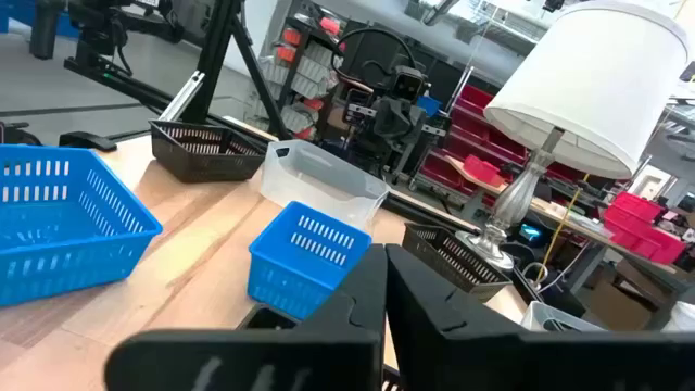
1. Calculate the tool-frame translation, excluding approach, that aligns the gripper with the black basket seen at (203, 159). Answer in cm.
21.4 cm to the left; 6.6 cm down
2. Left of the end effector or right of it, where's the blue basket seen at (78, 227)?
Left
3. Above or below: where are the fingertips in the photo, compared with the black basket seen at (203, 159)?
Below
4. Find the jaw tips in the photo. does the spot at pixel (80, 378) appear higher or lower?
Lower
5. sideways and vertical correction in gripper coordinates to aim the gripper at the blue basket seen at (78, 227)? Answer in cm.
26.5 cm to the left; 8.6 cm down
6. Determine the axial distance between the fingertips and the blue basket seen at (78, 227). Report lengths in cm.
20.0 cm
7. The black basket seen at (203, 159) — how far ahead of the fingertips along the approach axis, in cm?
37.9 cm
